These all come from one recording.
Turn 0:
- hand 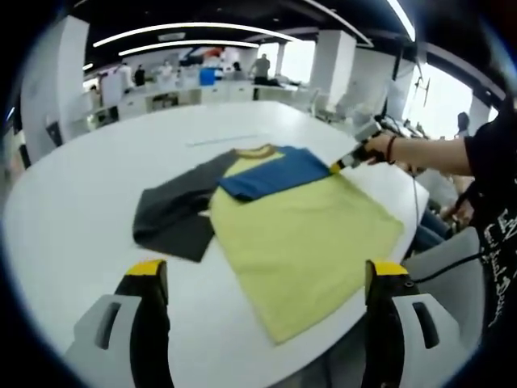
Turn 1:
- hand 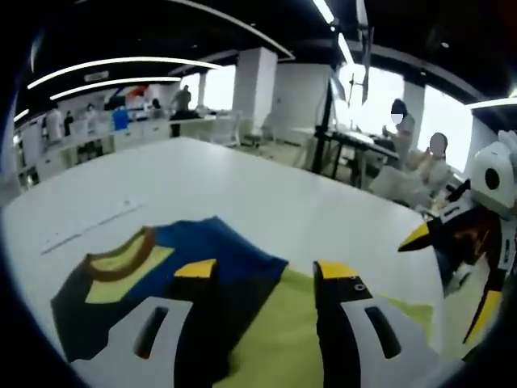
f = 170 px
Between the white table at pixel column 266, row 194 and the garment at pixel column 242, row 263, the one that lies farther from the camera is the white table.
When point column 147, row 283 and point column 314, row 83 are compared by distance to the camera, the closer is point column 147, row 283.
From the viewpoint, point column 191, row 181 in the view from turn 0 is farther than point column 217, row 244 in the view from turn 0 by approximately 0.10 metres.
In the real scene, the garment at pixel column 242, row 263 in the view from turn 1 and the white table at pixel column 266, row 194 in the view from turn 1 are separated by 0.21 metres, point to point.
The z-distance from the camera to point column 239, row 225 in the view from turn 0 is 0.28 metres.
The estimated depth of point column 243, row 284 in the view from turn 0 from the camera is 0.20 metres.
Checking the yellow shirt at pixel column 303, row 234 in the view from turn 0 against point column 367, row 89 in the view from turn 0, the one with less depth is the yellow shirt at pixel column 303, row 234 in the view from turn 0.
